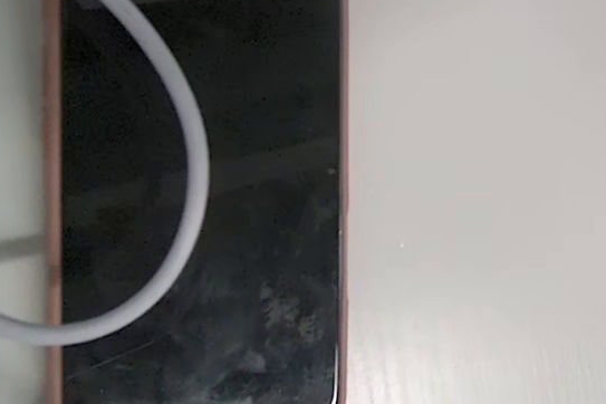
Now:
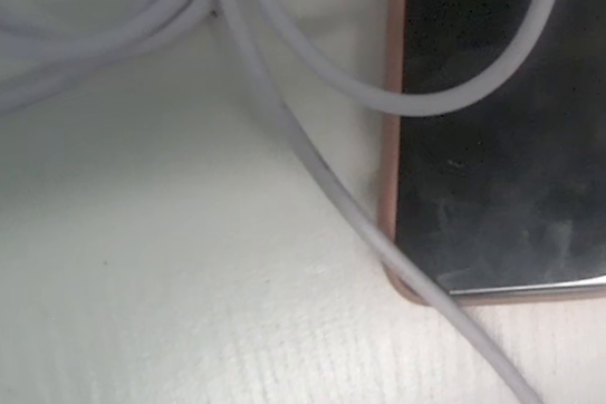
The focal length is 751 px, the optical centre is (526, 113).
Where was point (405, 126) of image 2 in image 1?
[66, 349]
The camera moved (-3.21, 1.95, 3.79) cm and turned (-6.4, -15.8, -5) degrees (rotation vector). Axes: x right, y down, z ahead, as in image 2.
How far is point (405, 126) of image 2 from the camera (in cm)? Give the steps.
In image 1: (66, 349)
Lens distortion: small, but non-square pixels can throw off triangulation
Estimated depth: about 16.7 cm
